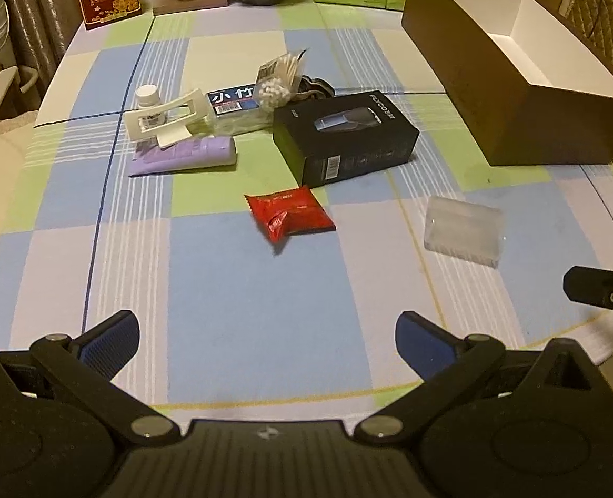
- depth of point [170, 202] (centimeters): 34.7
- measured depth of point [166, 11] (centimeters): 52.5
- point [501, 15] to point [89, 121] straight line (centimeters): 68.6
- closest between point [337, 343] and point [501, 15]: point [337, 343]
